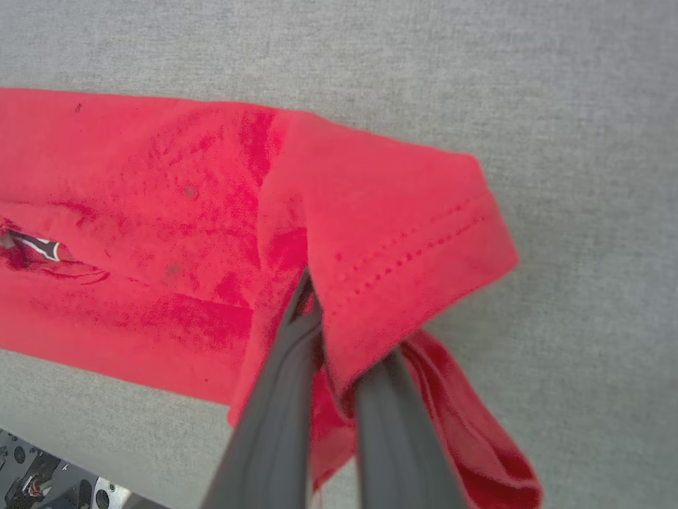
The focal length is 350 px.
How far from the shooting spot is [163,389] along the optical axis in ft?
0.580

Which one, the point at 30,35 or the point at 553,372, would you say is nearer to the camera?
the point at 553,372

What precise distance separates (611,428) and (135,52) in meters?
0.283

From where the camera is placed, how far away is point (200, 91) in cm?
16.9

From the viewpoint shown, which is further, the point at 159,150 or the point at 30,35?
the point at 30,35

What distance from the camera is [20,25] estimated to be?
0.206 metres

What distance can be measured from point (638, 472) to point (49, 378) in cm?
29.9

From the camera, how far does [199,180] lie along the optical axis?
6.28 inches

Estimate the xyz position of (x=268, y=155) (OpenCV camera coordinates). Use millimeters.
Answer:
(-32, -44, 152)

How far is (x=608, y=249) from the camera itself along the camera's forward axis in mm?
131

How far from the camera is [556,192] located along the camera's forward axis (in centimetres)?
13.5

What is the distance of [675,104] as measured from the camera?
128 millimetres

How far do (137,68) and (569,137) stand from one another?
0.692ft

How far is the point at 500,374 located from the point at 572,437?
3.6 centimetres

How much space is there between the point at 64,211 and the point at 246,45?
0.424ft

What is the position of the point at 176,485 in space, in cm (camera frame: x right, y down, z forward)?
(-9.0, 12.8, 18.6)

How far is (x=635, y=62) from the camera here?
5.18 inches

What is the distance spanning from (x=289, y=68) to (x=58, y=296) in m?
0.176

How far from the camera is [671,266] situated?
12.7 centimetres

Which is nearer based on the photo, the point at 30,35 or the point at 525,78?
the point at 525,78

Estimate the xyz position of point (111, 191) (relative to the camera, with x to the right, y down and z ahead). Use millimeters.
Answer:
(-116, -32, 170)
